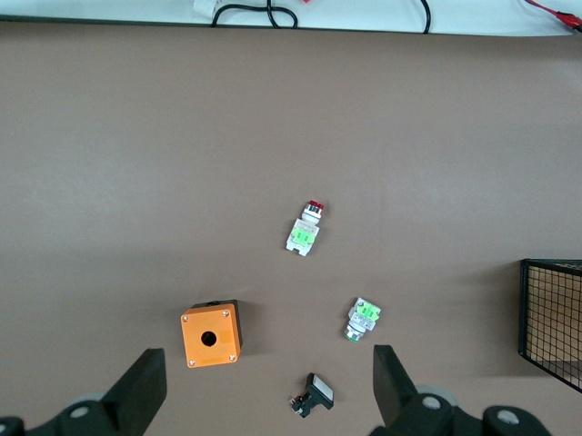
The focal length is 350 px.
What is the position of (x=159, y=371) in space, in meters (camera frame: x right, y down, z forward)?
(-0.055, 0.062, 0.144)

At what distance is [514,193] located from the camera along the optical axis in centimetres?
55.9

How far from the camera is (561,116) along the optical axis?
1.828 feet

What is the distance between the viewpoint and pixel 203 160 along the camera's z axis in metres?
0.552

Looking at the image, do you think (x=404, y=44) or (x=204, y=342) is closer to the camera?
(x=204, y=342)

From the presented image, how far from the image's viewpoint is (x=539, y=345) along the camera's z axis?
537mm

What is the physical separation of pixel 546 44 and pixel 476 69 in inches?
4.57

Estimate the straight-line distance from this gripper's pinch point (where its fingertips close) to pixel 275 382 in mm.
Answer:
443

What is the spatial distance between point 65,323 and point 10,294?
9.7 centimetres

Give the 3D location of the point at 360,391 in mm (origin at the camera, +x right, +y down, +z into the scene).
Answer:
(107, 274, 563)

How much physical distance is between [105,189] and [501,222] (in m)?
0.631

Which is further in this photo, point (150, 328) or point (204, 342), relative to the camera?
point (150, 328)

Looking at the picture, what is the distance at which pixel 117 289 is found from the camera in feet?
1.820

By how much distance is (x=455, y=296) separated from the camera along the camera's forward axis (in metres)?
0.562

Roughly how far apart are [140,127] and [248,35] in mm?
222

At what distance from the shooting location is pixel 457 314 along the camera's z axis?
56.2 cm

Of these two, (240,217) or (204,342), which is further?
(240,217)

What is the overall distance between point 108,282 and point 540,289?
669 millimetres

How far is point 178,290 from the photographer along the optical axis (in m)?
0.556

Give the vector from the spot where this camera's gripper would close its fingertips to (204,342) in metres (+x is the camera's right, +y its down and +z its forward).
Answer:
(-0.117, 0.110, 0.335)

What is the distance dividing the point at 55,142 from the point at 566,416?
0.927 meters

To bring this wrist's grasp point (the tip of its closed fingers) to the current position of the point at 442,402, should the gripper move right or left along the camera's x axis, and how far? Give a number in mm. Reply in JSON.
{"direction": "right", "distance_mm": 54}

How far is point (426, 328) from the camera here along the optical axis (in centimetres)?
56.2

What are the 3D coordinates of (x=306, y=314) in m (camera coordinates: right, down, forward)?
(0.020, 0.147, 0.559)

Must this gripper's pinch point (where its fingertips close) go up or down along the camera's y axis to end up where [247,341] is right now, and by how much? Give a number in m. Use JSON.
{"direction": "down", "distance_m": 0.129}
